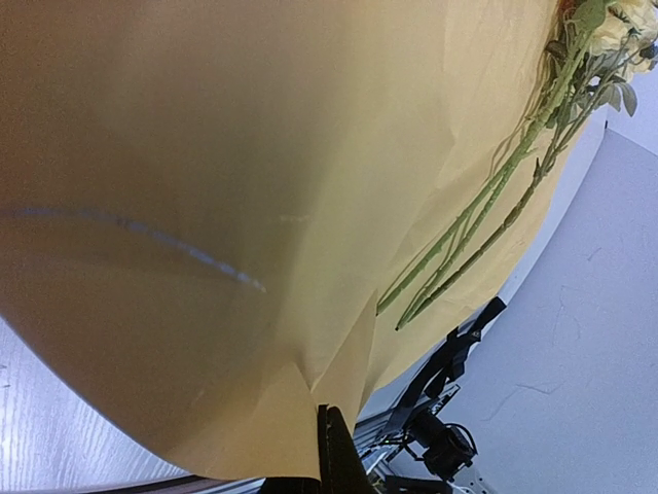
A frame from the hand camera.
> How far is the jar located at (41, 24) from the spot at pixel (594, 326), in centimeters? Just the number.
not in this picture
> Give the 3D distance separating the spot at pixel (217, 22) and the spot at pixel (94, 172). Give it in centimeters. Just the number.
5.5
> Camera-to-stems located at (483, 216) range, in centimeters? Just the number.
28.5
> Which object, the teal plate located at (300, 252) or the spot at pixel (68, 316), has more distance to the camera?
teal plate not found
